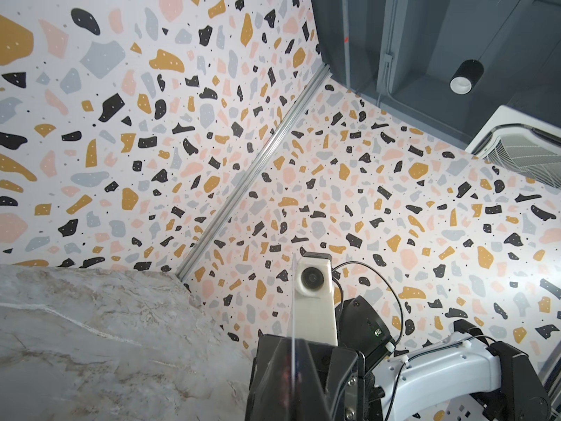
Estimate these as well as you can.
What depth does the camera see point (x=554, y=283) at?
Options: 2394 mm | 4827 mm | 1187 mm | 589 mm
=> 589 mm
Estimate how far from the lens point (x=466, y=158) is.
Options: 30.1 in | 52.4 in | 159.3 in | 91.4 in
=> 30.1 in
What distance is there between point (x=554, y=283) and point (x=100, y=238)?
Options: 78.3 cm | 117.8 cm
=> 117.8 cm
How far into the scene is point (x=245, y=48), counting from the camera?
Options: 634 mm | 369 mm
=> 634 mm
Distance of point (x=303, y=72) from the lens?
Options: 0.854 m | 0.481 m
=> 0.854 m
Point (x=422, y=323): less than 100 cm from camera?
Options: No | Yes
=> Yes
